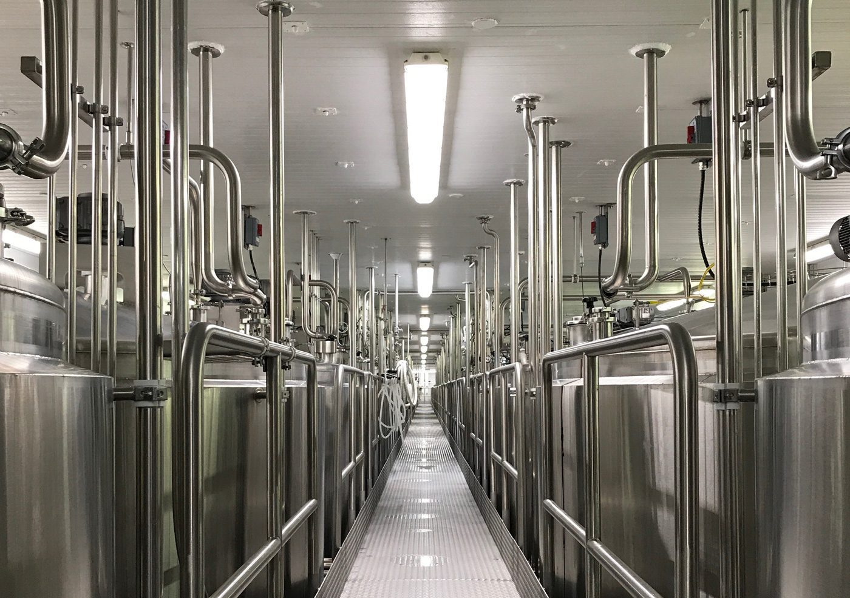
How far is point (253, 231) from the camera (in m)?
6.113
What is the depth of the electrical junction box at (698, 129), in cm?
379.5
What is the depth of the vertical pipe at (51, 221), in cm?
233.4
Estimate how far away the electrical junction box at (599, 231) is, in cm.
655.9
